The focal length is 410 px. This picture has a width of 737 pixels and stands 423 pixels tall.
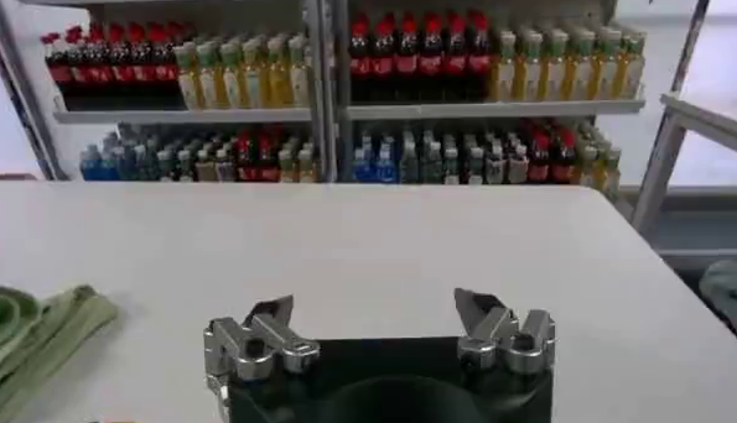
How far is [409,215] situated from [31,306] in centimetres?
39.7

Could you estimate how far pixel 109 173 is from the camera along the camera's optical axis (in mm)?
1443

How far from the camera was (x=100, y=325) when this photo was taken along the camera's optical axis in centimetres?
36.7

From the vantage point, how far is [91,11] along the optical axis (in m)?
1.516

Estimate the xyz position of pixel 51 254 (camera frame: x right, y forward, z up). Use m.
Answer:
(-0.377, 0.480, -0.051)

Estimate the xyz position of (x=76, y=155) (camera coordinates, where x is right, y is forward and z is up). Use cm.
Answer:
(-153.7, 213.1, 29.6)

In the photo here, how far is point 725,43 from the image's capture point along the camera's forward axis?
1.702 metres

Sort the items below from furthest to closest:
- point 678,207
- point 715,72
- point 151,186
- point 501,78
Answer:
point 678,207
point 715,72
point 501,78
point 151,186

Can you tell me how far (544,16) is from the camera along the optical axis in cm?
143.0

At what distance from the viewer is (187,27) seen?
143.0 cm

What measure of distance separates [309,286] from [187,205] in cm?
26.9

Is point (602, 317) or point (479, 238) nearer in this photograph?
point (602, 317)

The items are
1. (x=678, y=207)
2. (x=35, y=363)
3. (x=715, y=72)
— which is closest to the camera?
(x=35, y=363)

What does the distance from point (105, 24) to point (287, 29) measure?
0.704 m

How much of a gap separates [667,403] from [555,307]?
10.9 centimetres

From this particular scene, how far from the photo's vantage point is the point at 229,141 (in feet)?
4.934

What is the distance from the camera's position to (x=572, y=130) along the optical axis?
54.60 inches

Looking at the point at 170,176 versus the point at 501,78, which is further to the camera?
the point at 170,176

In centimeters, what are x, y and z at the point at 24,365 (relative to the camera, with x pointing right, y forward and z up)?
(-27.6, 32.3, -12.4)

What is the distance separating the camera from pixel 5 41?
1.896 meters

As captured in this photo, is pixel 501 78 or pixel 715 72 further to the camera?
pixel 715 72

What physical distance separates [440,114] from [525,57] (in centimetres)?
29.0

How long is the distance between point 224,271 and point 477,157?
1.042 m
